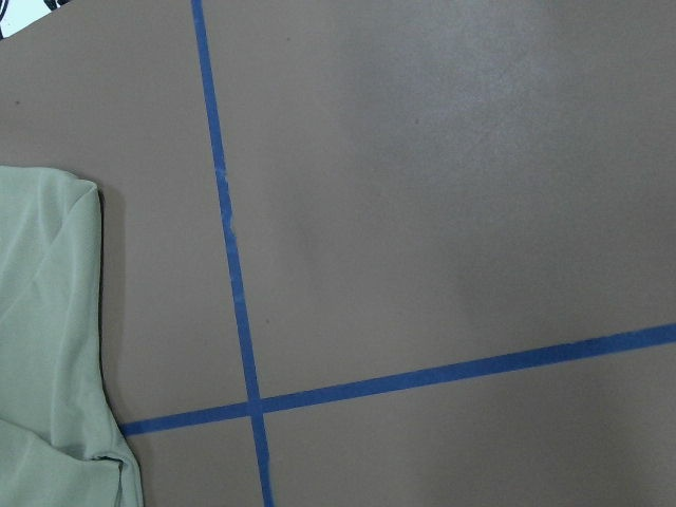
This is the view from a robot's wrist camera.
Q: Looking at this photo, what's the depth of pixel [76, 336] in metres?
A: 0.401
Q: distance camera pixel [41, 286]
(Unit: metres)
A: 0.430
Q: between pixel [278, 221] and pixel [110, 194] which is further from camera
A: pixel [110, 194]
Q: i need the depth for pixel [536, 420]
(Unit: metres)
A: 0.282
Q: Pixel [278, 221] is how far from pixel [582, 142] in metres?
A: 0.206
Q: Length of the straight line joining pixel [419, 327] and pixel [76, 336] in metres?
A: 0.282
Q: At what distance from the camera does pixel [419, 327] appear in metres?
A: 0.312
